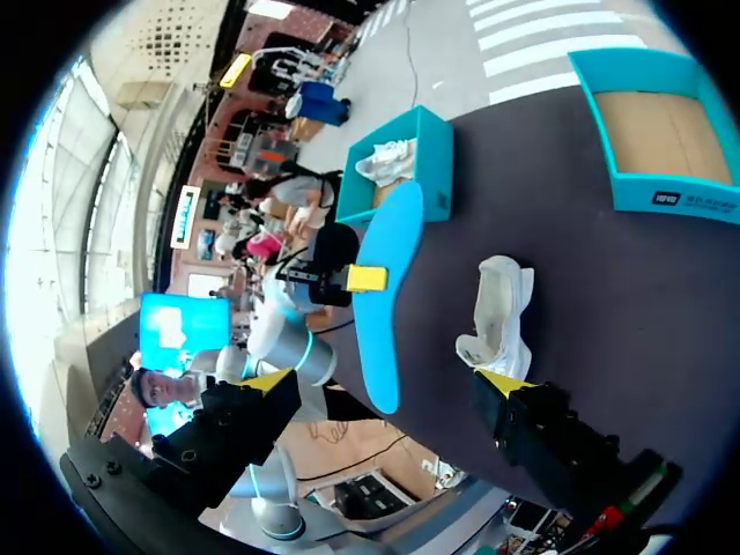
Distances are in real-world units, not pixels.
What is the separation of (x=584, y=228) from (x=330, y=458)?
360.0 cm

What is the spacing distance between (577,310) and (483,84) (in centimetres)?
187.0

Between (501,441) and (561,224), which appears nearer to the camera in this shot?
(501,441)

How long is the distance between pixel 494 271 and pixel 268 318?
1.322 feet

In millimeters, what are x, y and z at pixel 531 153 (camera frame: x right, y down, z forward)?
(324, -294, 416)

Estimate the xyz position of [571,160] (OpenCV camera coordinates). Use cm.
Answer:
(38.1, -25.5, 34.2)

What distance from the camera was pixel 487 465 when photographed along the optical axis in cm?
43.2

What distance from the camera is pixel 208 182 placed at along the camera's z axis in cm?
488.2

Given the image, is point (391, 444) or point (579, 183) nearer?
point (579, 183)

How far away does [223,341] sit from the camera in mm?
1236

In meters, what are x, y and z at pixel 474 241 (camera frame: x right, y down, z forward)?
(0.207, -0.102, 0.539)

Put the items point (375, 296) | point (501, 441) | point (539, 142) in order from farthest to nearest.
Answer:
point (539, 142), point (375, 296), point (501, 441)

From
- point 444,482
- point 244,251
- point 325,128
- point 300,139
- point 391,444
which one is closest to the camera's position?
point 444,482

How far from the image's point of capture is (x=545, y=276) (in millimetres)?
403

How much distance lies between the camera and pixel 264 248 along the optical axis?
123.43 inches

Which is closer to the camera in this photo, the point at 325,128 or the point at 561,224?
the point at 561,224

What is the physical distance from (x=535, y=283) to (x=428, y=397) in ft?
1.329

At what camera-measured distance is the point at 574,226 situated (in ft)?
1.158

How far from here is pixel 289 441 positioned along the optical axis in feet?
9.315

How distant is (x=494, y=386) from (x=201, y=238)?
7.190m

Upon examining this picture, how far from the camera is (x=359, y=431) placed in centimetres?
218.4

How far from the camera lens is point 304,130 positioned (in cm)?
381.0

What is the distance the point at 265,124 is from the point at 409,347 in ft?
21.975
